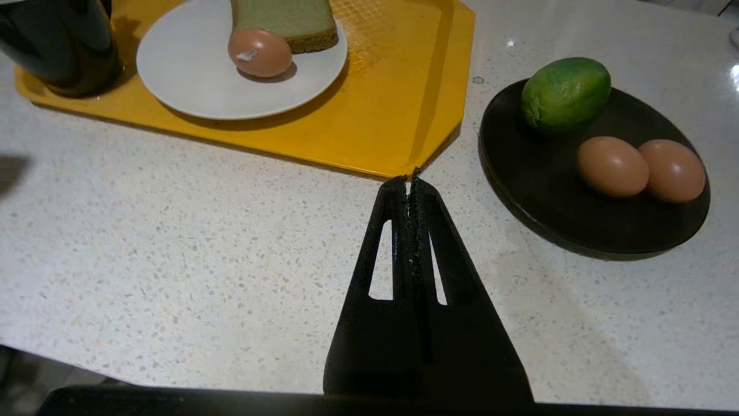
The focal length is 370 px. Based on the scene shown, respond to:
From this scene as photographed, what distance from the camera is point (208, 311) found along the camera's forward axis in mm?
265

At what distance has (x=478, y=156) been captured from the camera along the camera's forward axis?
0.35 meters

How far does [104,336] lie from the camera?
252 mm

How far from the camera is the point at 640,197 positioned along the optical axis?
1.072ft

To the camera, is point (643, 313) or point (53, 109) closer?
point (643, 313)

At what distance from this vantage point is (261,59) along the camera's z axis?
1.123 feet

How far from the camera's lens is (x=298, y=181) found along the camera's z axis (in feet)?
1.07

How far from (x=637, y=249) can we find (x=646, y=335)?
2.58 inches

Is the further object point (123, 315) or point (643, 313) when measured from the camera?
point (643, 313)

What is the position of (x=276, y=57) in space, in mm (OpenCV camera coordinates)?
(-89, -141, 346)

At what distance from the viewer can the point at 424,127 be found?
1.141ft

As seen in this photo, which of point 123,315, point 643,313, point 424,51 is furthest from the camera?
point 424,51

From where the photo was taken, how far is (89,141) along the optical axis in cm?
32.9

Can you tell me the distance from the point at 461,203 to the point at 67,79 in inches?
14.35

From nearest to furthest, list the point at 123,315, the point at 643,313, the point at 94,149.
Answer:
1. the point at 123,315
2. the point at 643,313
3. the point at 94,149

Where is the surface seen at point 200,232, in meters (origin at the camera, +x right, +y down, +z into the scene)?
(-0.136, 0.018, 0.295)

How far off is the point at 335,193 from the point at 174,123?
0.17 meters

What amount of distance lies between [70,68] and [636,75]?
565 mm

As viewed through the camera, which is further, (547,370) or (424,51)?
(424,51)

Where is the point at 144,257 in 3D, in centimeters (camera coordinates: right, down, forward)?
(-17.2, 3.6, 28.1)

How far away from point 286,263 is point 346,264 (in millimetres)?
46

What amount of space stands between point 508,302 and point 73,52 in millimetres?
414

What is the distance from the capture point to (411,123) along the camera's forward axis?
1.193 feet
